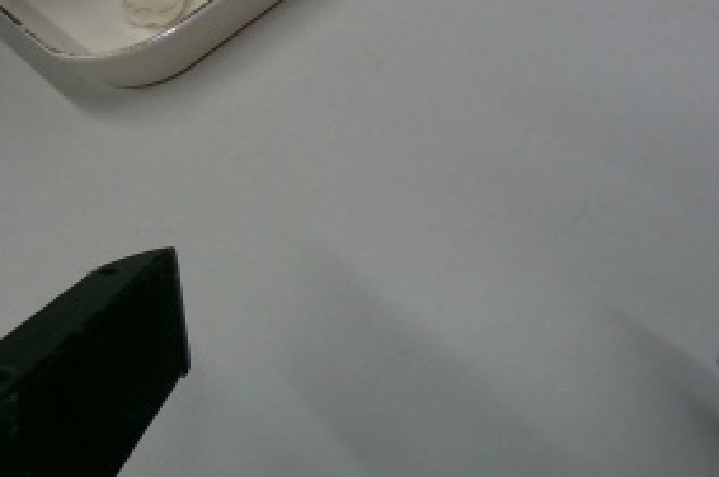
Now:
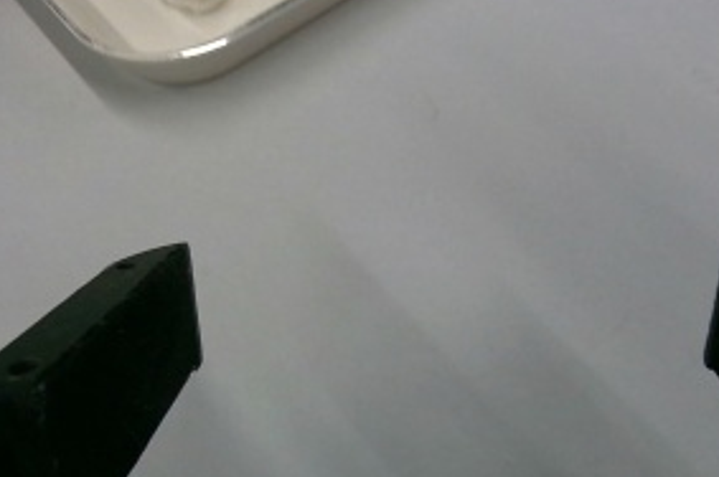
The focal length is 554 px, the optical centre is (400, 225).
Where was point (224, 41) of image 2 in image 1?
[172, 30]
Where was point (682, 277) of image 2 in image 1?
[642, 163]
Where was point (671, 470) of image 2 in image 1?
[651, 344]
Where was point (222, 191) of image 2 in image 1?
[183, 163]
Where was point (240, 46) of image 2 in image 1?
[188, 35]
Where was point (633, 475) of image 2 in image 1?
[609, 355]
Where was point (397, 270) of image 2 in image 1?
[348, 201]
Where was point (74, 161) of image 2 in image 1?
[54, 161]
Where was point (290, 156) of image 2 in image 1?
[245, 123]
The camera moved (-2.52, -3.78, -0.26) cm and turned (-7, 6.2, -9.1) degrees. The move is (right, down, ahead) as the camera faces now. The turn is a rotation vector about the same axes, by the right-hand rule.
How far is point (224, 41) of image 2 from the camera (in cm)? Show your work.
Same point in image 1: (172, 30)
Lens distortion: small
Corrected for the turn = (172, 30) rotated by (7, -6.2, 9.1) degrees = (126, -106)
Parallax in y = -106 - 41 = -147 px
Pixels from centre = -106 - 225 = -331 px
Depth = (focal length · move down - pixels from centre · move ahead) / parallax = (554 · (-3.78) - (-331) · (-0.26)) / (-147) = (-2094.12 - 86.06) / (-147) = -2180.18 / (-147) = 14.8 cm
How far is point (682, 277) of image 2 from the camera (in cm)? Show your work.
Same point in image 1: (642, 163)
Lens distortion: small
Corrected for the turn = (642, 163) rotated by (7, -6.2, 9.1) degrees = (589, 131)
Parallax in y = 131 - 277 = -146 px
Pixels from centre = 131 - 225 = -94 px
Depth = (focal length · move down - pixels from centre · move ahead) / parallax = (554 · (-3.78) - (-94) · (-0.26)) / (-146) = (-2094.12 - 24.44) / (-146) = -2118.56 / (-146) = 14.5 cm
